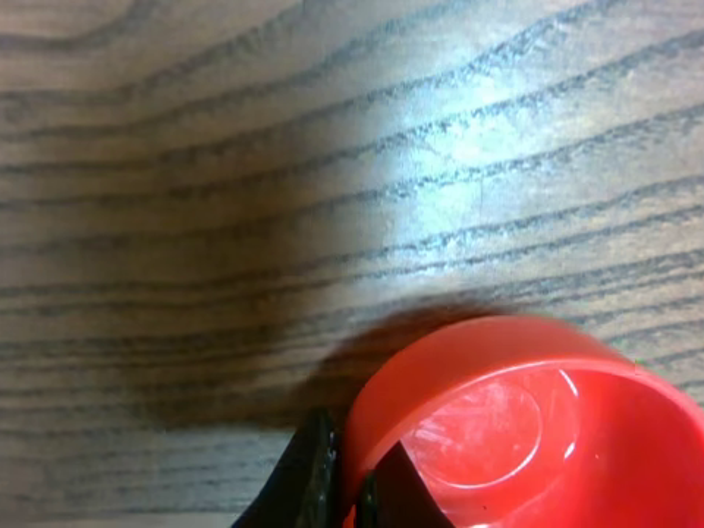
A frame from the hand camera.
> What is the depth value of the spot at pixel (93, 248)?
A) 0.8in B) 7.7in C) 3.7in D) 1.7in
C
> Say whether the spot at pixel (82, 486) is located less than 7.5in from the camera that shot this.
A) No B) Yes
B
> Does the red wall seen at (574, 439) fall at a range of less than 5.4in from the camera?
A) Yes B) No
A
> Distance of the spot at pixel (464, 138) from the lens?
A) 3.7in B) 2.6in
A
